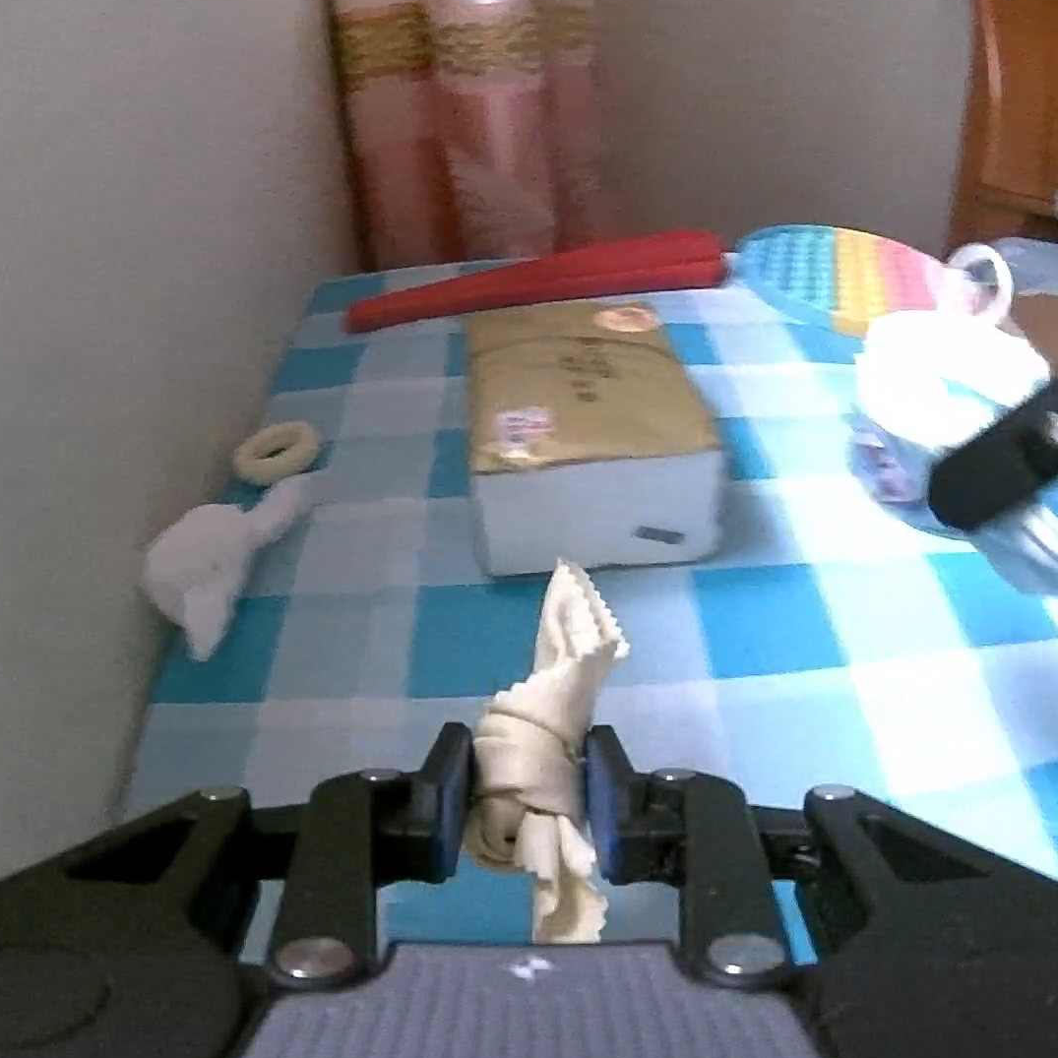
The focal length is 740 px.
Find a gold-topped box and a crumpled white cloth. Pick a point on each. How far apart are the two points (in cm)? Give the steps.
Gold-topped box: at (589, 429), depth: about 26.8 cm
Crumpled white cloth: at (210, 562), depth: about 27.5 cm
Offset across the image: about 15.8 cm
Depth offset = 27.5 - 26.8 = 0.7 cm
Total distance = sqrt(offset across the image^2 + depth offset^2) = sqrt(15.8^2 + 0.7^2) = 15.8 cm
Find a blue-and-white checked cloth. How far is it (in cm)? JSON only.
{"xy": [785, 655], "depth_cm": 26.5}
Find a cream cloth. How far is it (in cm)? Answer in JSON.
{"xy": [554, 695], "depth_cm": 15.1}
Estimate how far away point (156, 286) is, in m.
0.282
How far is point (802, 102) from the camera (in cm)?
99.1
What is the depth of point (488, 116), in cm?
51.8
